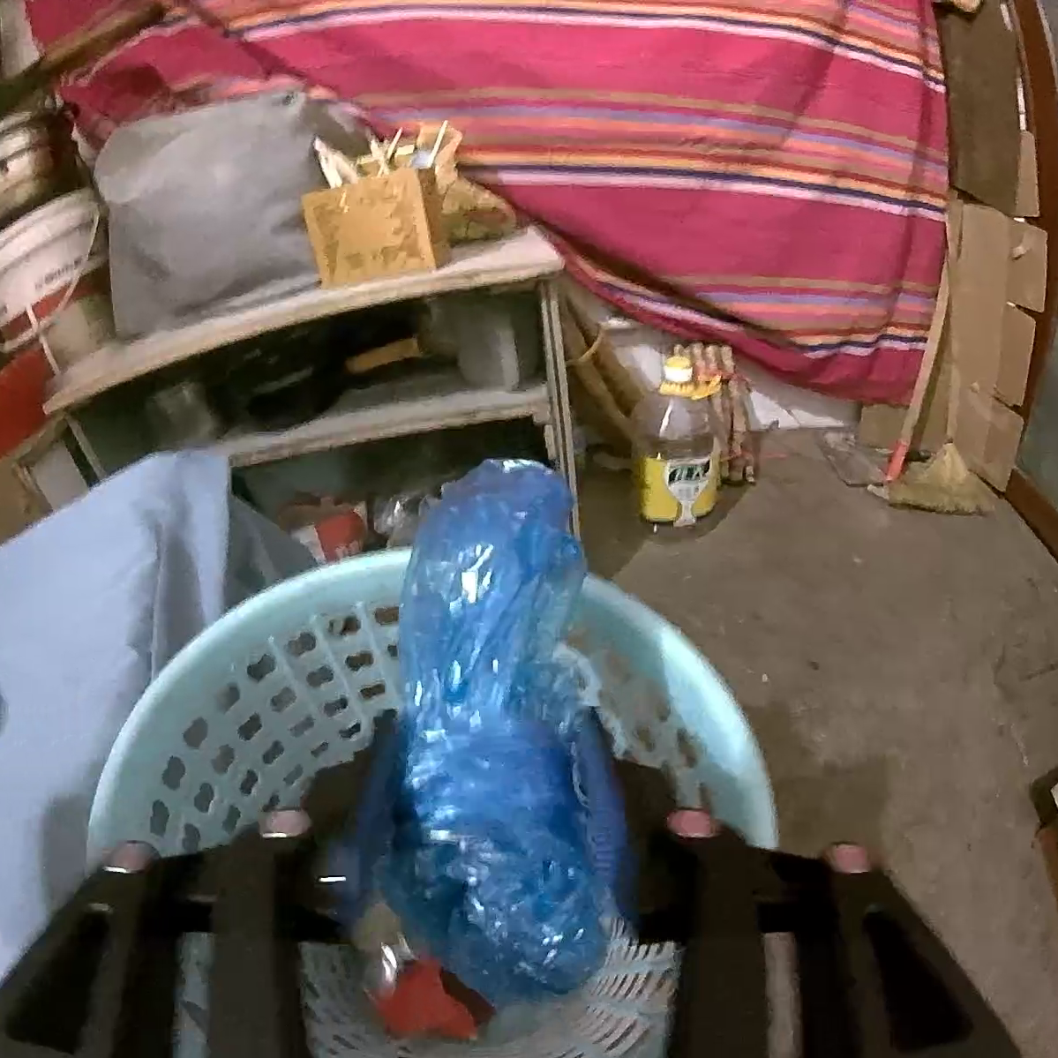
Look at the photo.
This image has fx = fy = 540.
- I want the one farther from the camera, the blue plastic bag or the light-blue basket.
- the light-blue basket
- Ignore everything else; how wide is the blue plastic bag?
- 4.2 centimetres
